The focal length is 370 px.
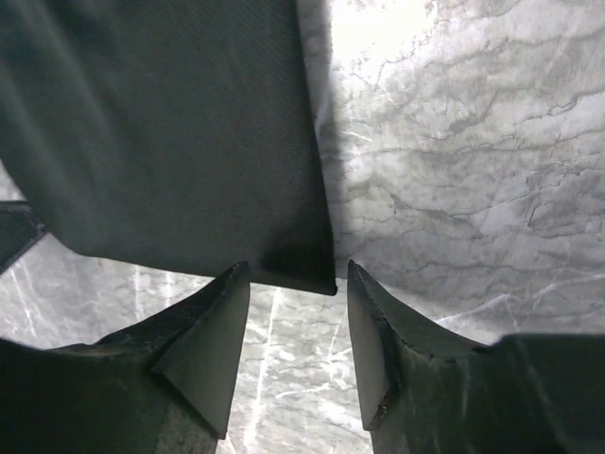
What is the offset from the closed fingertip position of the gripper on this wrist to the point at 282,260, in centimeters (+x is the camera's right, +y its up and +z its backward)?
(-0.7, 0.3, -1.3)

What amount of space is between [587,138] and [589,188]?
0.014m

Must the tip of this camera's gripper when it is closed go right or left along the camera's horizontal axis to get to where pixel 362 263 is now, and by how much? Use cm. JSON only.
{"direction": "right", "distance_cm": 2.7}

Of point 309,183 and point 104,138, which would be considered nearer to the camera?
point 309,183

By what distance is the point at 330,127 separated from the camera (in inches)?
5.31

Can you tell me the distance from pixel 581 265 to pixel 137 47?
18.0 centimetres

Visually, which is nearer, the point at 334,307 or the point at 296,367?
the point at 334,307

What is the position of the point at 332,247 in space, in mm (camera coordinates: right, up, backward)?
(9, -9, -155)

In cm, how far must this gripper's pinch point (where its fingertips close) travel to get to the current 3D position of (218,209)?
4.8

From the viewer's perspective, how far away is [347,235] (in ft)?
0.493

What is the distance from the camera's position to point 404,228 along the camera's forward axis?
0.137m

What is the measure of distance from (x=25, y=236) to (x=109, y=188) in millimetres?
90

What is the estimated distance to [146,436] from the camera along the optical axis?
0.063 metres

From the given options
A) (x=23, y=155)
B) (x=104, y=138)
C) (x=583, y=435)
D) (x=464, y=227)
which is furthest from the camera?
(x=23, y=155)

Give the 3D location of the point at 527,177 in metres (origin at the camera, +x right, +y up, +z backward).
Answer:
(0.065, 0.014, -0.111)

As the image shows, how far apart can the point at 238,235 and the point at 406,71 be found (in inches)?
3.82

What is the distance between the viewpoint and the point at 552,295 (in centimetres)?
12.1

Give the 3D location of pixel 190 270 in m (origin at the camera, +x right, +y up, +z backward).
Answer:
(-0.065, -0.024, -0.200)

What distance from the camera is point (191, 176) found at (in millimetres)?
167

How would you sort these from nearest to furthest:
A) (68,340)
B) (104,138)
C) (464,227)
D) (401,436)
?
(401,436) → (464,227) → (104,138) → (68,340)

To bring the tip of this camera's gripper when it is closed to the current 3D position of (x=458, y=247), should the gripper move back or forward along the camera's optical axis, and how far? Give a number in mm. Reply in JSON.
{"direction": "back", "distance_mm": 19}

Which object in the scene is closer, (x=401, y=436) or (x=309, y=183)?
(x=401, y=436)

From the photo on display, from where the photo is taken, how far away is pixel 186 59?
0.140 meters

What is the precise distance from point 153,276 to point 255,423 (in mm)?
119

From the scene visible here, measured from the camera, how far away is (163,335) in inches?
3.01

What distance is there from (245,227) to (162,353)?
0.335ft

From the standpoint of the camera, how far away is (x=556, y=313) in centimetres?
12.2
